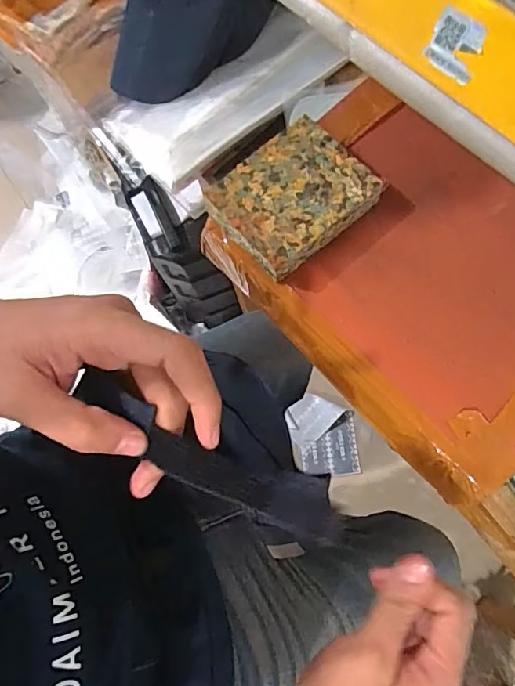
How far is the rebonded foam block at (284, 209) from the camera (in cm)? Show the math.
Edge pixels: (233, 241), (347, 150)
Physical size ≈ 14.1 cm
Size in the image = √((347 - 233)² + (241 - 150)²) = 146 px
Focal length ≈ 480 px
Depth = focal length · physical size / size in the image = 480 · 14.1 / 146 = 46.4 cm
